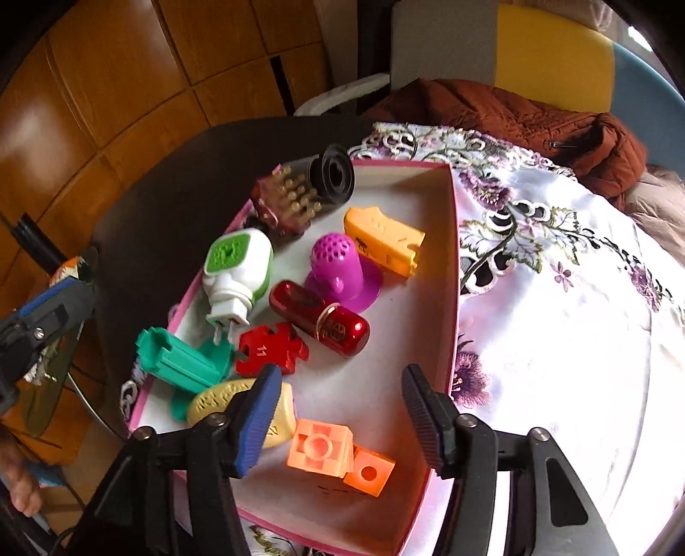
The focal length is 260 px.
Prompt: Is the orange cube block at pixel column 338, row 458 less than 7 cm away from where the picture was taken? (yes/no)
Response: No

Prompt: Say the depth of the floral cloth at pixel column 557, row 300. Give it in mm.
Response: ~154 mm

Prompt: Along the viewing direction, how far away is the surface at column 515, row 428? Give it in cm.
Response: ~11.9 cm

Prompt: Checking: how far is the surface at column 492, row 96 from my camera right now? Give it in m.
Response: ~0.443 m

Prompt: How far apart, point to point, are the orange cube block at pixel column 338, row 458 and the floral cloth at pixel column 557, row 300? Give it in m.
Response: ~0.191 m

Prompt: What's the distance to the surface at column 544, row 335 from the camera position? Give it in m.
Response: ~0.145 m

